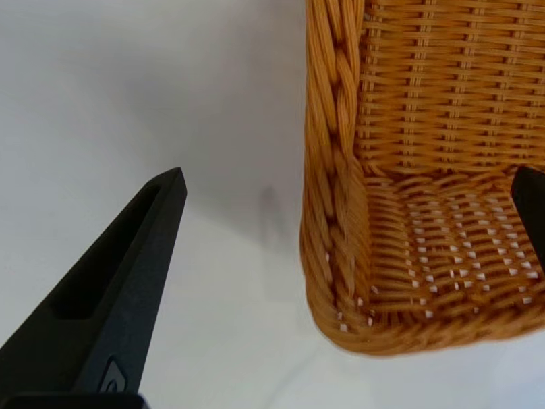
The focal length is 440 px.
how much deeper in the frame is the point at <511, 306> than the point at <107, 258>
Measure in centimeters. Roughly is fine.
7 cm

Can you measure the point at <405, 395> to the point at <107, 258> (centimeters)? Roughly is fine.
28 cm

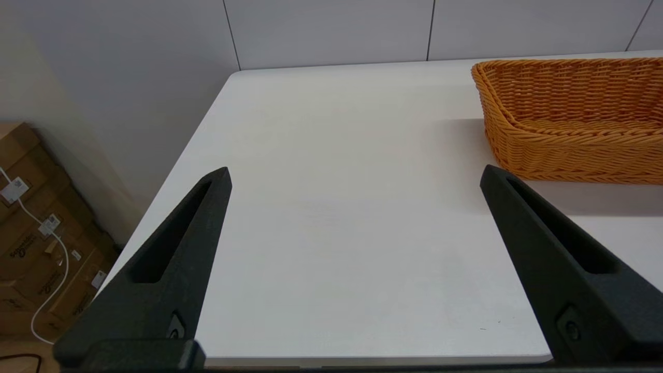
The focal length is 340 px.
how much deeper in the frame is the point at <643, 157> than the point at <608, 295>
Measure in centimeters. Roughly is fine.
29 cm

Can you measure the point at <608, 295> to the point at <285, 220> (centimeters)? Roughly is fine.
33 cm

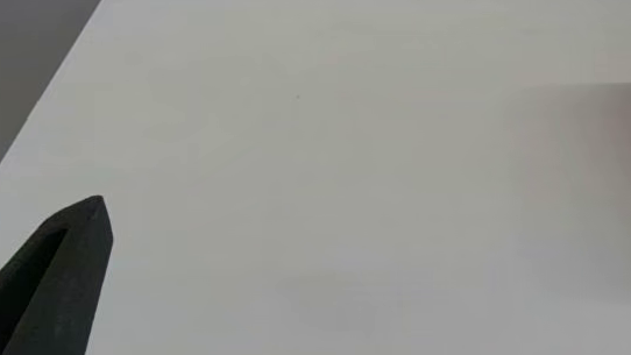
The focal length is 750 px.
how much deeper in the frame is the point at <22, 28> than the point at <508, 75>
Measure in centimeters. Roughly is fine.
23 cm

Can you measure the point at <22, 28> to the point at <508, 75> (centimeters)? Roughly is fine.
49 cm

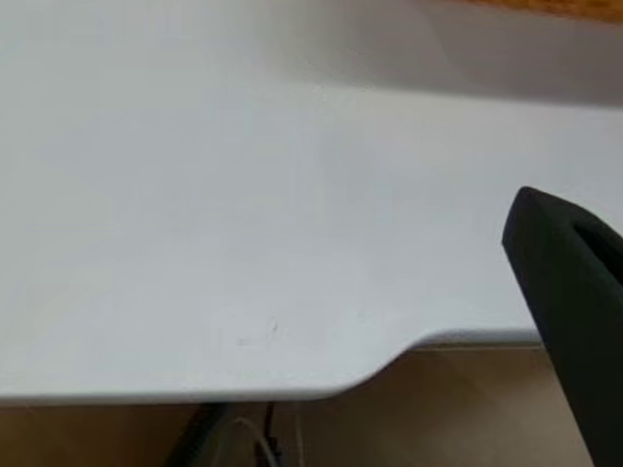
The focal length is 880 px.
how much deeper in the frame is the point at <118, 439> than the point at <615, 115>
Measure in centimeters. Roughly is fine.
51 cm

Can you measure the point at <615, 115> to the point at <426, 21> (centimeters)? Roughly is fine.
11 cm

